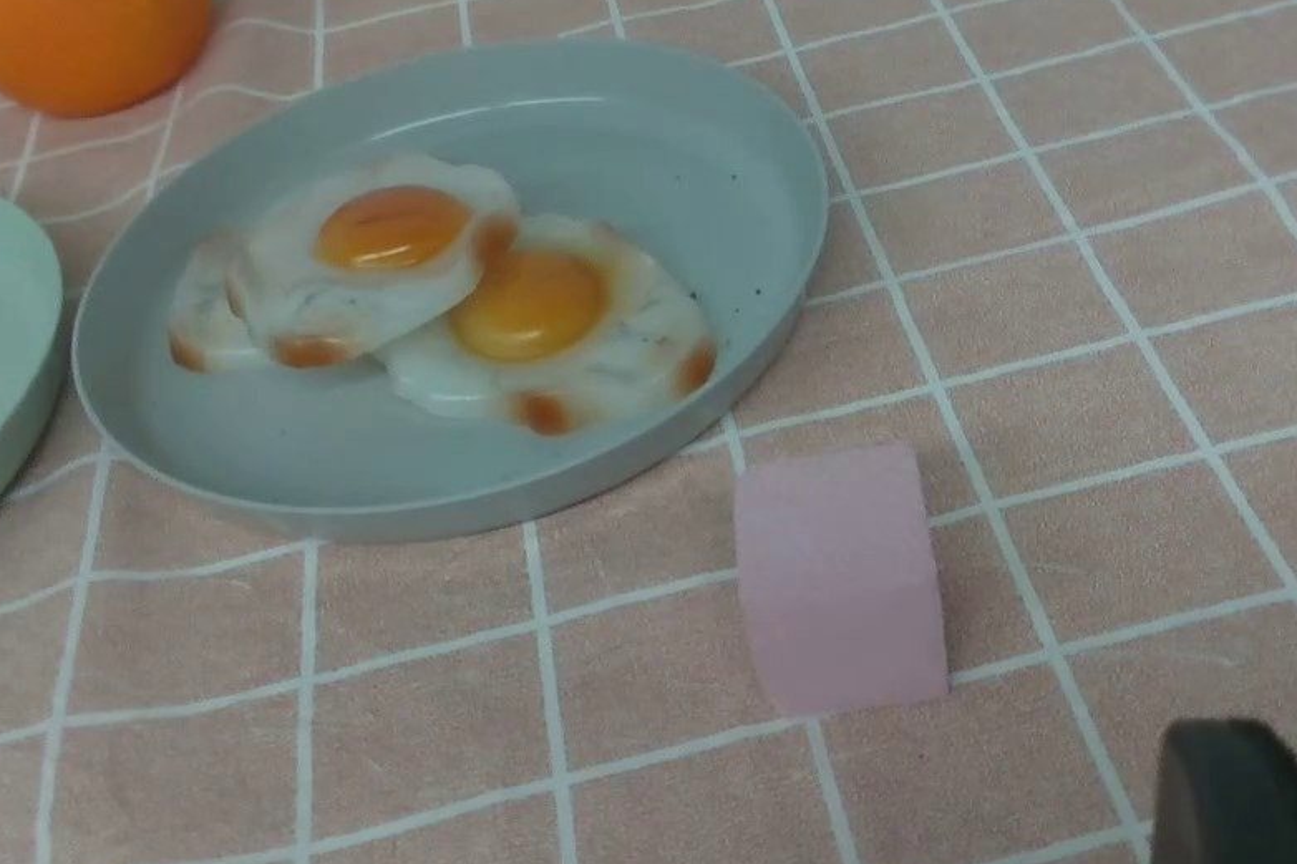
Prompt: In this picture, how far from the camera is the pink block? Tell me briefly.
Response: 0.267 metres.

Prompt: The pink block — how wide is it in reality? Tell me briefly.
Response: I'd put it at 0.035 metres.

